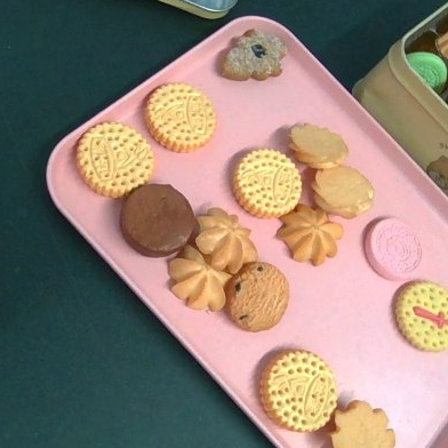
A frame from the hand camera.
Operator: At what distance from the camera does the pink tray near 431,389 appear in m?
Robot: 0.325 meters
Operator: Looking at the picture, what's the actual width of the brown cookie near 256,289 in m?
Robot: 0.042 meters
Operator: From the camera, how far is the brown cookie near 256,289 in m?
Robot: 0.298 meters
